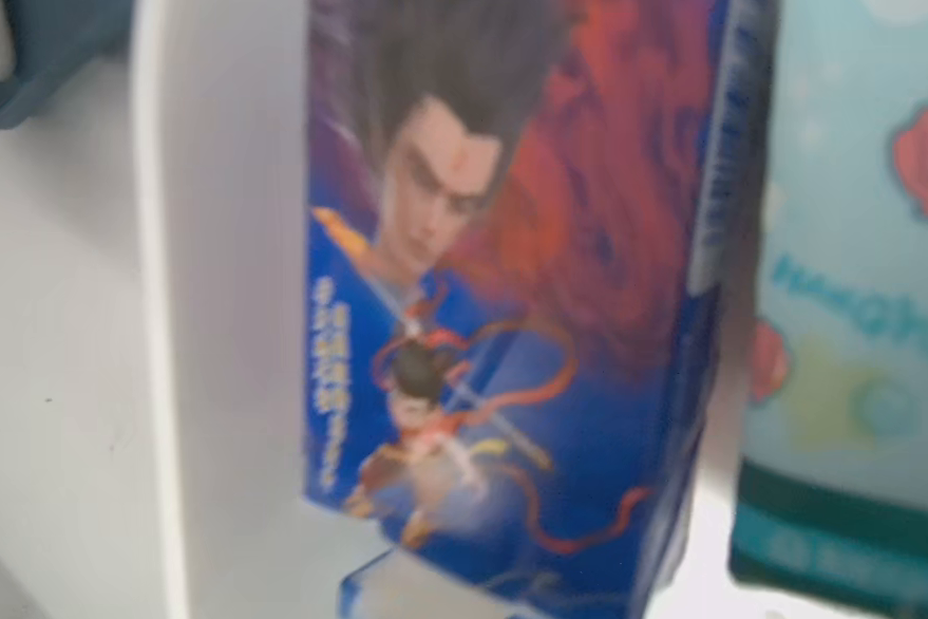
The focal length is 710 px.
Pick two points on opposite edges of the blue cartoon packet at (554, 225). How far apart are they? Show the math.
Physical span ≈ 4.7 cm
Edges: (307, 223), (725, 228)
Span in the image = √((725 - 307)² + (228 - 223)²) = 418 px
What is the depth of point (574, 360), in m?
0.07
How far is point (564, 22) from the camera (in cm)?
6.9
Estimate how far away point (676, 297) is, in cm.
6.5
